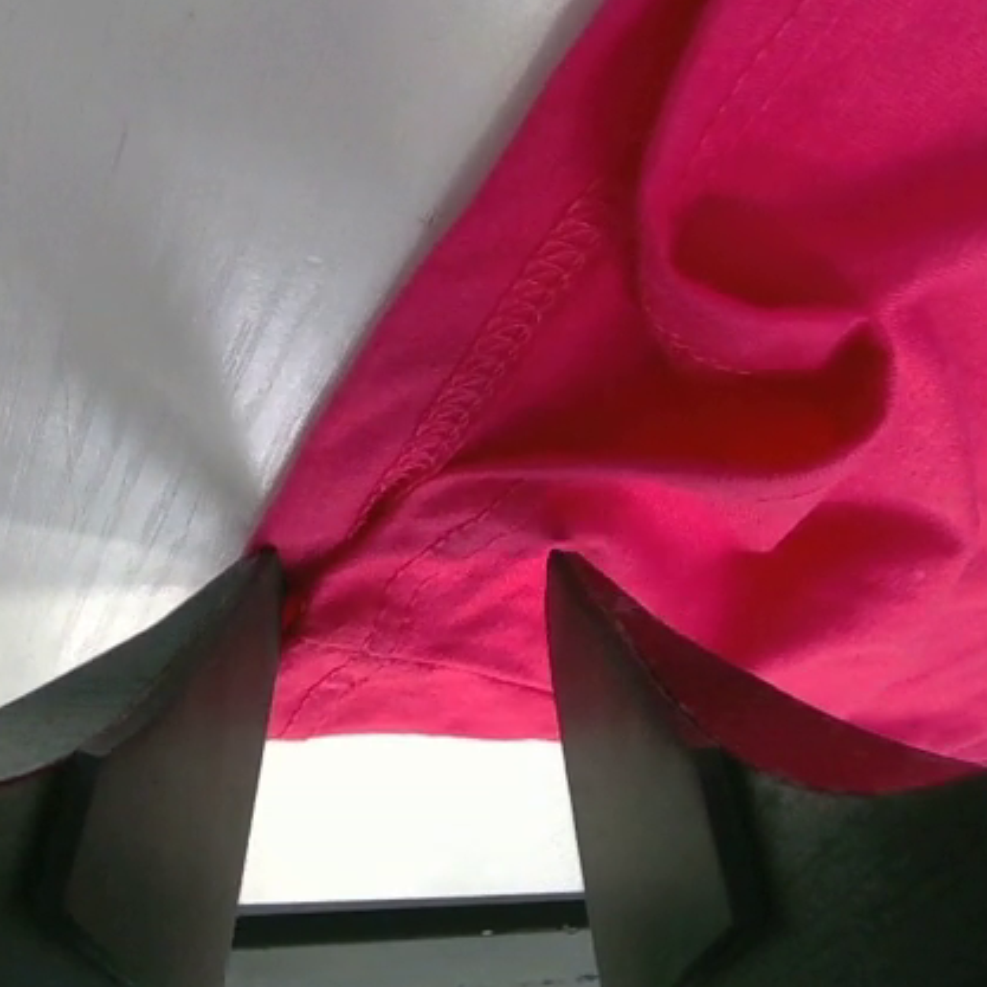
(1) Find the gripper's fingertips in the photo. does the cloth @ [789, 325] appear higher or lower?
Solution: higher
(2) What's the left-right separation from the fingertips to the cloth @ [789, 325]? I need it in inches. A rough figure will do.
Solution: right by 2 in
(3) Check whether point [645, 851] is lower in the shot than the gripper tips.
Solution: yes
